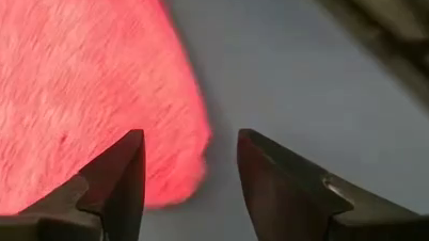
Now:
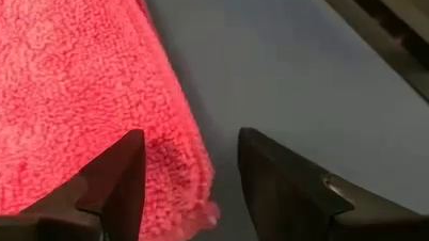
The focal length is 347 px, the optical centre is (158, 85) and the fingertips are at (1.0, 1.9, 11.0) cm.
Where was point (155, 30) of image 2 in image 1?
[173, 29]
